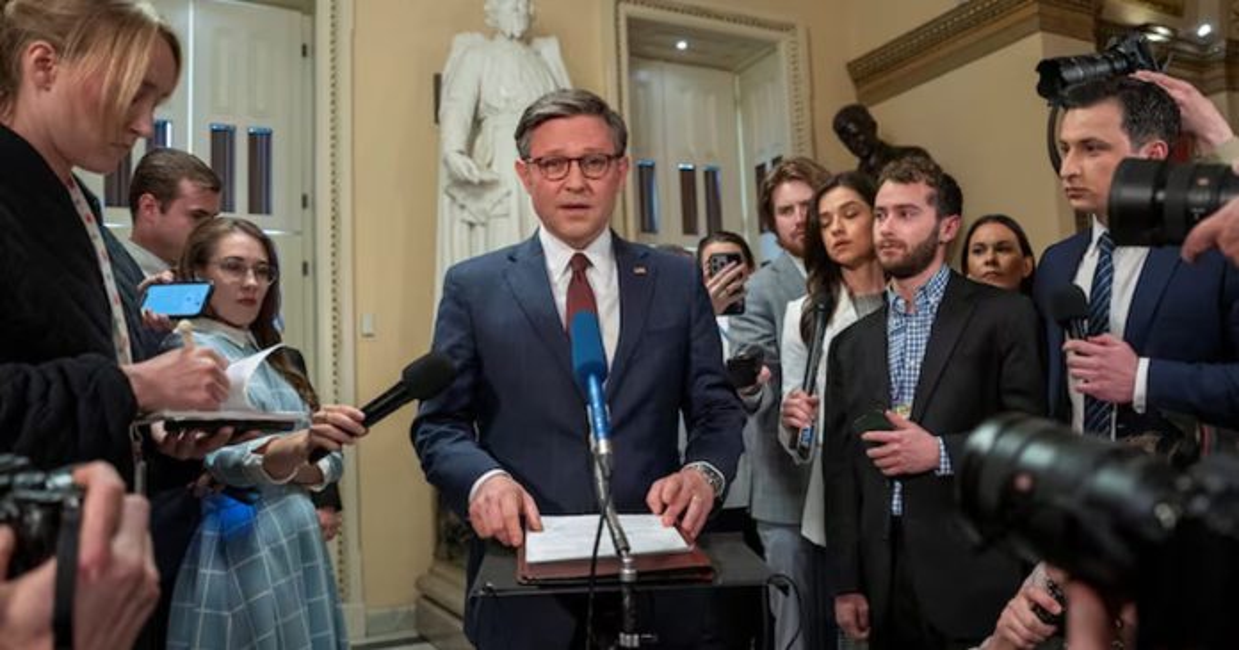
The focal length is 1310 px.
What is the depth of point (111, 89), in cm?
164.3
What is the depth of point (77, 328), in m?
1.621
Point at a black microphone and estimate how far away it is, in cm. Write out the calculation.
Position in the image: (812, 378)
Opposite edges: (803, 460), (821, 301)
Apparent size = sqrt((821 - 803)^2 + (460 - 301)^2) = 160 px
True size ≈ 31.9 cm
Distance = focal length * true size / apparent size = 1310 * 31.9 / 160 = 261.2 cm
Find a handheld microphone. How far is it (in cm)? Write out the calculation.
Position in the image: (591, 381)
Opposite edges: (583, 312), (606, 476)
Apparent size = sqrt((606 - 583)^2 + (476 - 312)^2) = 166 px
True size ≈ 20.3 cm
Distance = focal length * true size / apparent size = 1310 * 20.3 / 166 = 160.2 cm
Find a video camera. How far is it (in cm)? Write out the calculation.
Position in the image: (1095, 65)
Opposite edges: (1036, 82), (1150, 48)
Apparent size = sqrt((1150 - 1036)^2 + (82 - 48)^2) = 119 px
True size ≈ 21.2 cm
Distance = focal length * true size / apparent size = 1310 * 21.2 / 119 = 233.4 cm
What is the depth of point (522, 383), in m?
2.002
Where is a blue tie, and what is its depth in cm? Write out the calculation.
Position in the image: (1099, 328)
Opposite edges: (1095, 435), (1104, 232)
Apparent size = sqrt((1104 - 1095)^2 + (435 - 232)^2) = 203 px
True size ≈ 33.8 cm
Distance = focal length * true size / apparent size = 1310 * 33.8 / 203 = 218.1 cm
